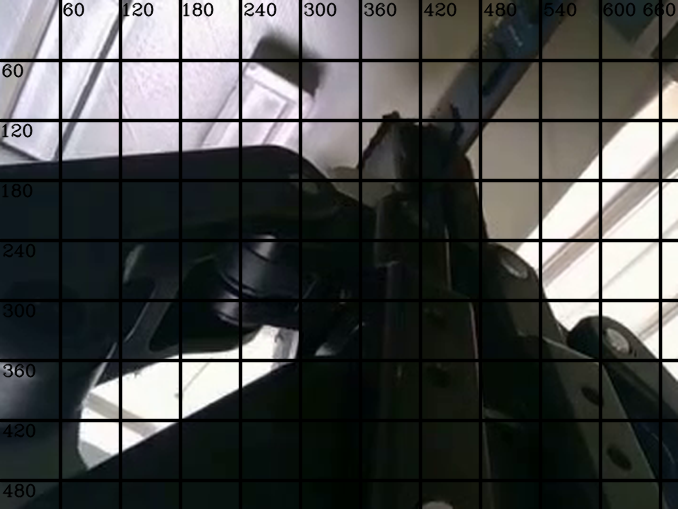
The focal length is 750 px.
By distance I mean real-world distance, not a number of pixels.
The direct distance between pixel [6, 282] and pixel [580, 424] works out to 0.062 m.
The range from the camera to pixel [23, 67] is 0.178 m.
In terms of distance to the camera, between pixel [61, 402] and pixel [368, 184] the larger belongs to pixel [368, 184].
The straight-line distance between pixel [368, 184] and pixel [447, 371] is 0.058 m.
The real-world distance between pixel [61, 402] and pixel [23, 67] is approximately 0.129 m.
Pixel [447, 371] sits 0.083 m from the camera.
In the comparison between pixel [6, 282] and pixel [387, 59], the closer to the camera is pixel [6, 282].
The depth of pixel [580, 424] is 0.083 m.
